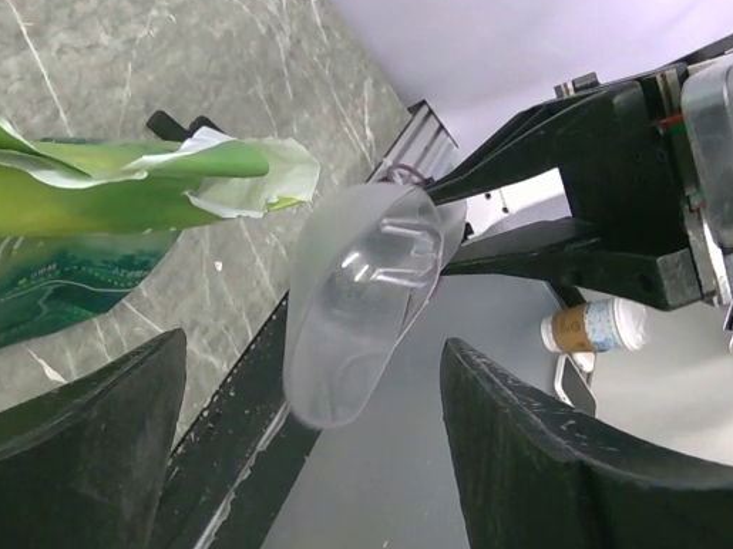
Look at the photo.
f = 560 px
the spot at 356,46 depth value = 78cm
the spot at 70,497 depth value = 8cm
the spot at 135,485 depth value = 11cm
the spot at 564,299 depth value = 103cm
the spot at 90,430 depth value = 9cm
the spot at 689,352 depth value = 109cm
